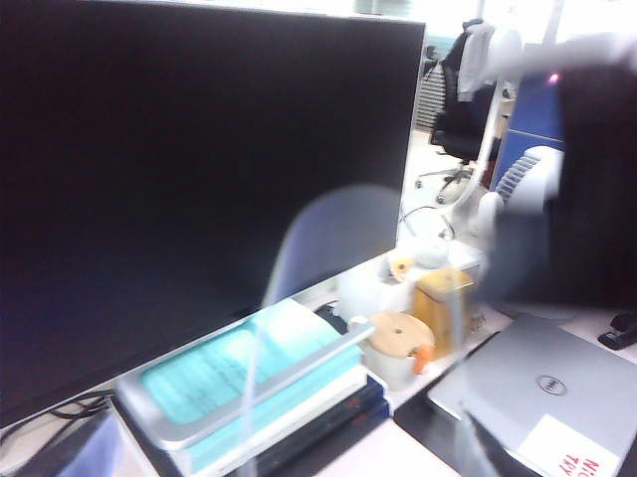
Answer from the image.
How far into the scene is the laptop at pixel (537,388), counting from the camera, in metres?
0.67 m.

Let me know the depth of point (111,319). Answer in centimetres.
40 cm.

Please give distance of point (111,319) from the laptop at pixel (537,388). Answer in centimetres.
59 cm.

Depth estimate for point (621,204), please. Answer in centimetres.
16 cm.

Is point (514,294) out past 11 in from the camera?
No.

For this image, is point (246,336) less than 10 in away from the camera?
No.

